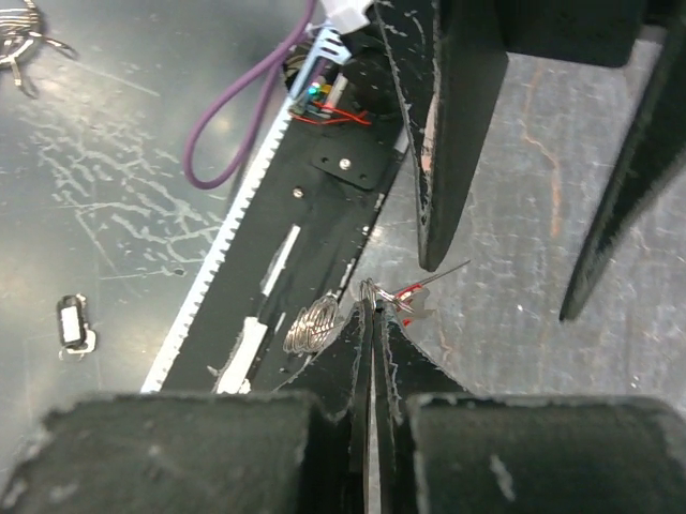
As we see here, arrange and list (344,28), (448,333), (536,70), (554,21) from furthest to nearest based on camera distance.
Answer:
(536,70), (448,333), (344,28), (554,21)

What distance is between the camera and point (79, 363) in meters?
0.434

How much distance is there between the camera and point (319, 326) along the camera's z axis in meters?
0.434

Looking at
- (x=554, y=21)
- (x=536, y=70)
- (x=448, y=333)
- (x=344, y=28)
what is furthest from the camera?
(x=536, y=70)

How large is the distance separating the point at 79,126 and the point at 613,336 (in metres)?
0.553

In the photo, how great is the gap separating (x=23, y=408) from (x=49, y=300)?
9.7 cm

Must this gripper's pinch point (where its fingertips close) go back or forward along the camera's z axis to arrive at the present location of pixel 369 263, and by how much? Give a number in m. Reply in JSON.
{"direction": "forward", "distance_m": 0.294}

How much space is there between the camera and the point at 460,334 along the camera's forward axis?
0.432 meters

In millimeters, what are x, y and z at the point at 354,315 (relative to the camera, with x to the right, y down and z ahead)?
(4, 17, 133)

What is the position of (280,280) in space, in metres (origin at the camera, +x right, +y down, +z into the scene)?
(-0.057, 0.021, 0.440)

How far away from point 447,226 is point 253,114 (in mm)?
355

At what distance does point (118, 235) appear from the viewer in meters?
0.448

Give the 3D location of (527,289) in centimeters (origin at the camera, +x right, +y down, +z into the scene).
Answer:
(18.0, 3.2, 43.6)

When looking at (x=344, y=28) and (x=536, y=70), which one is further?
(x=536, y=70)

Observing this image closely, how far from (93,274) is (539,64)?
0.485 meters

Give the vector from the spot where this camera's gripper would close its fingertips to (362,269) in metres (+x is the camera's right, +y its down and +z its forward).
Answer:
(0.009, -0.006, 0.294)

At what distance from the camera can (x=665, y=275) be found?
0.435 metres

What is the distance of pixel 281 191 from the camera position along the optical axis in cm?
44.9

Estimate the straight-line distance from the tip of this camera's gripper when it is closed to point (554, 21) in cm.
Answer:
10.0

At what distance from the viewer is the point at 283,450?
0.033 meters

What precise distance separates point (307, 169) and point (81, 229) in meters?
0.216

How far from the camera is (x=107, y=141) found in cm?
46.0

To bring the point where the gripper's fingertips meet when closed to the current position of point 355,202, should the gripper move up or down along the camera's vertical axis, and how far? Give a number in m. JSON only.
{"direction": "up", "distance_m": 0.069}

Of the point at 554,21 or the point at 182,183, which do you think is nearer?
the point at 554,21

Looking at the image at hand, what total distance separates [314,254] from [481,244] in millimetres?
162

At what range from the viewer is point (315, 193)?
44.8 centimetres

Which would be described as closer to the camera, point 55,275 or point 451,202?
point 451,202
